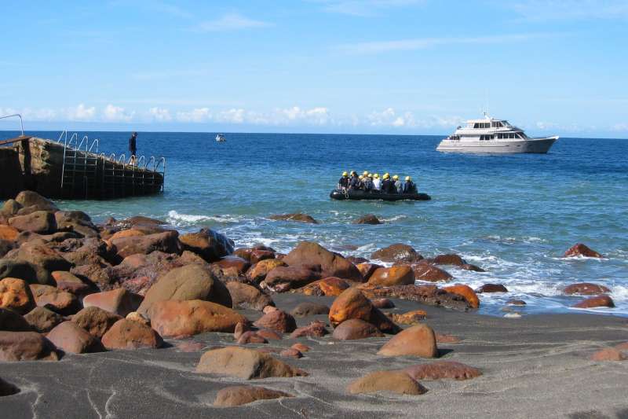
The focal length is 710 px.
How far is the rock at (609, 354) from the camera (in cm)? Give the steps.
Opposite edges: (592, 357), (626, 357)
True size ~ 33.7 cm
Size in pixels = 626 - 592 = 34 px
Depth = focal length * true size / size in pixels = 710 * 33.7 / 34 = 703.7 cm
